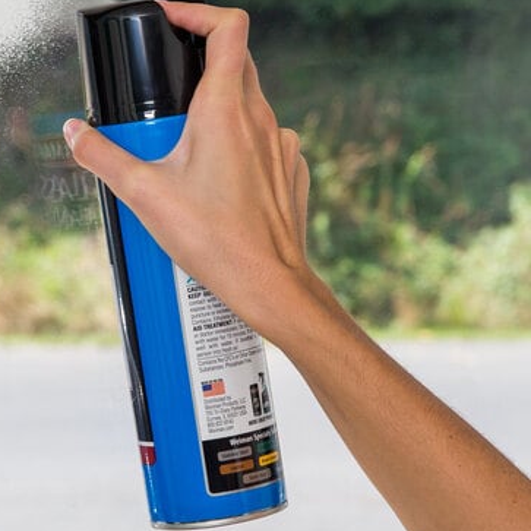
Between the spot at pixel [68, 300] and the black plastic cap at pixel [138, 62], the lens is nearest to the black plastic cap at pixel [138, 62].
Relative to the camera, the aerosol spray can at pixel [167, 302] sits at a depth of 928 mm.
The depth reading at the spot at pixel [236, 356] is 927 mm.
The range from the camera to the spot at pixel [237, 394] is 926 mm.
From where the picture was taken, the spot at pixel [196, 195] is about 861 mm away.
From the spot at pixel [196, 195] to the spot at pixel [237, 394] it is 119 mm.
